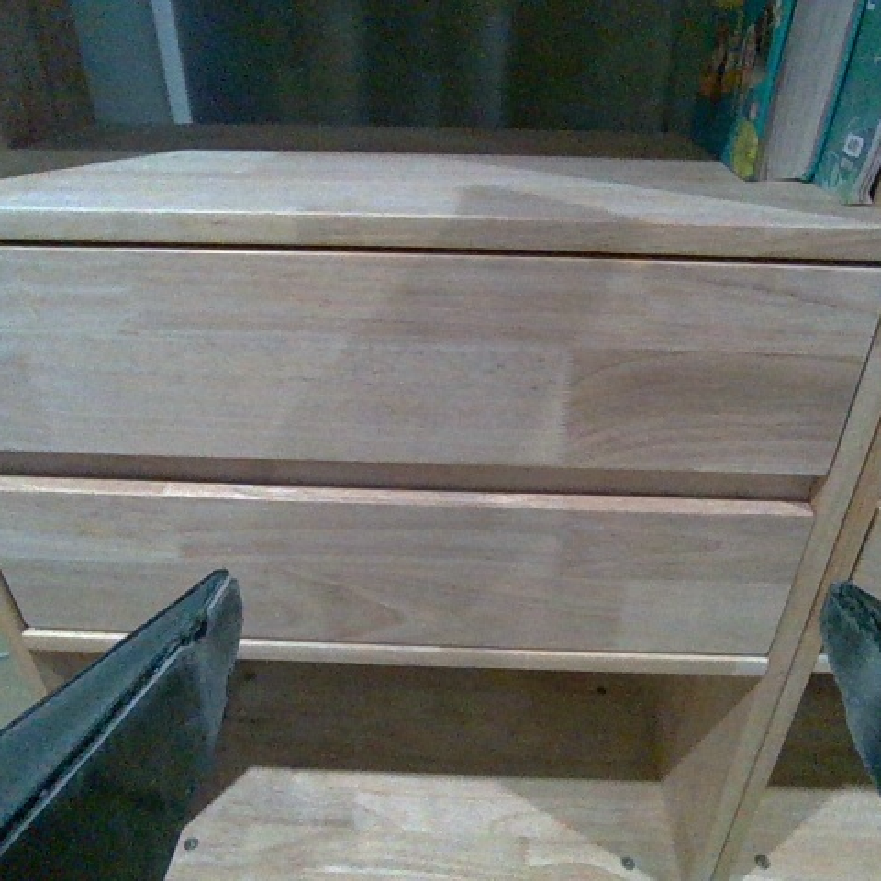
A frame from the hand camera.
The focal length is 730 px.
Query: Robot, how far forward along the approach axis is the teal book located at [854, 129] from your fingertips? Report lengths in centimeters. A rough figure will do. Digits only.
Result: 37
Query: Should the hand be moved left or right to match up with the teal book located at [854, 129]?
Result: right
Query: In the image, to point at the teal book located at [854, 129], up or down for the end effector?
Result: up
